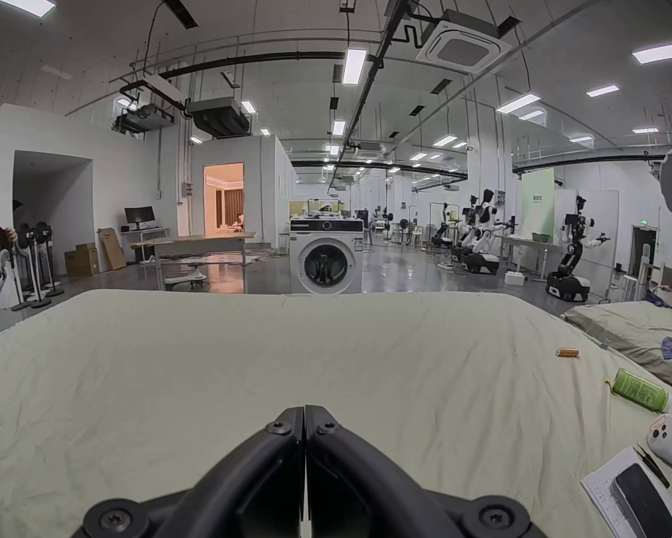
### Does the camera see the point at x=529, y=306 from a shorter distance than the point at x=546, y=310? Yes or no?
yes

### Any idea how far the point at x=495, y=182 is from the point at x=296, y=76?
about 6.16 m

### need distance the point at x=529, y=306 to the point at x=185, y=277
about 3.32 m

### depth of the point at x=296, y=76
about 6.58 m

### Distance between the point at x=359, y=357 and the point at x=546, y=310 please
about 3.24 m

### The point at x=185, y=277 further away than the point at x=359, y=357? Yes or no?
yes

### Pick the farther one: the point at x=495, y=182 or the point at x=102, y=226.
the point at x=495, y=182

